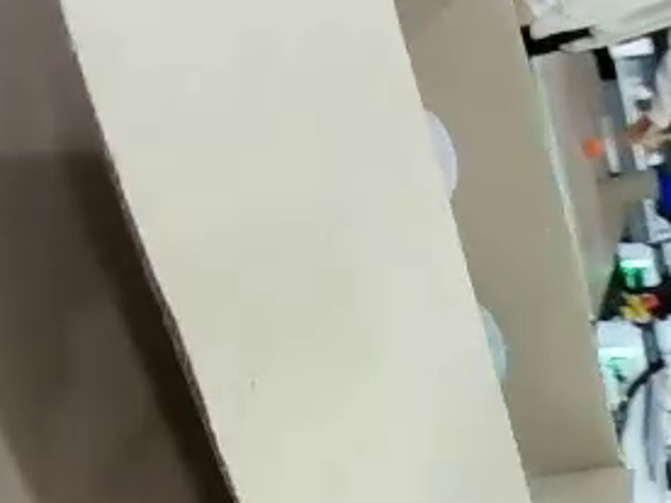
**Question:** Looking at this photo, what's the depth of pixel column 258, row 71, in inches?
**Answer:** ~9 in

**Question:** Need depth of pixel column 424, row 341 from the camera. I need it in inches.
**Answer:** ~10 in

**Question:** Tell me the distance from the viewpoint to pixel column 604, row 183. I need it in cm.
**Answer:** ~252 cm

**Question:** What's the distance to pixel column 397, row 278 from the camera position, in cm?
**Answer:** ~26 cm

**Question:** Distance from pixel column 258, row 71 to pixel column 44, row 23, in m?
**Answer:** ~0.10 m

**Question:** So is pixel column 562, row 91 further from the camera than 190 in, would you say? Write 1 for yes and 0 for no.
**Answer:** 0

